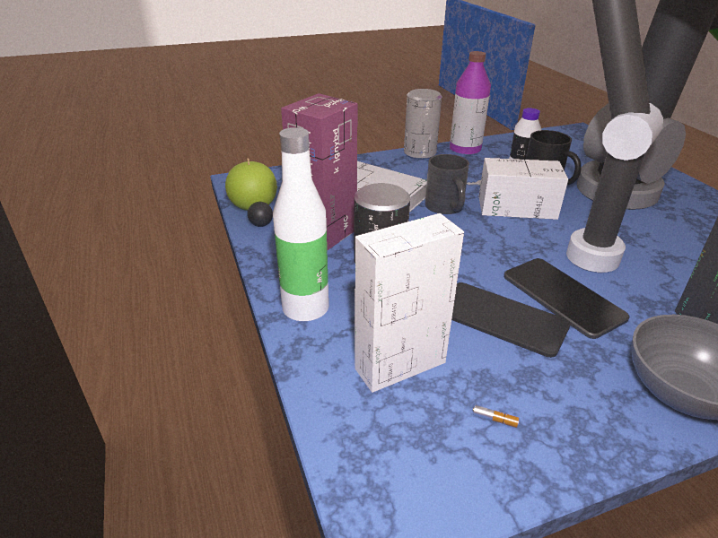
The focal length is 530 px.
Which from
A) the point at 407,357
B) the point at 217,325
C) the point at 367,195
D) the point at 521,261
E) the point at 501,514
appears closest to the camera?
the point at 501,514

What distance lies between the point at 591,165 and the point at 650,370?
536 mm

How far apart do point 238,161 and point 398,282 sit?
229.1 cm

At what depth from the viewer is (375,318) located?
19.96 inches

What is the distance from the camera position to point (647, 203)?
89.1cm

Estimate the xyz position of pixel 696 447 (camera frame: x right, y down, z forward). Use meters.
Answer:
(0.325, 0.173, 0.513)

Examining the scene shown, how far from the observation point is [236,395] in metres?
1.415

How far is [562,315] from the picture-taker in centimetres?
66.2

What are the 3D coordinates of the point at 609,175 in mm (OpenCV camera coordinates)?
(322, -120, 684)

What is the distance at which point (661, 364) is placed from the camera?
1.955 ft

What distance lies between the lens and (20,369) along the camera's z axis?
835 mm

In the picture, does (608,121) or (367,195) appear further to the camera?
(608,121)

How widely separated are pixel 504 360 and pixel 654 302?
244 mm

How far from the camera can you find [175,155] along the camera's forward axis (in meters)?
2.687

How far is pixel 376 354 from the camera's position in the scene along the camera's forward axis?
0.536 meters

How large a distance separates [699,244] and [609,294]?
0.732ft

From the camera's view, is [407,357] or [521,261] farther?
[521,261]
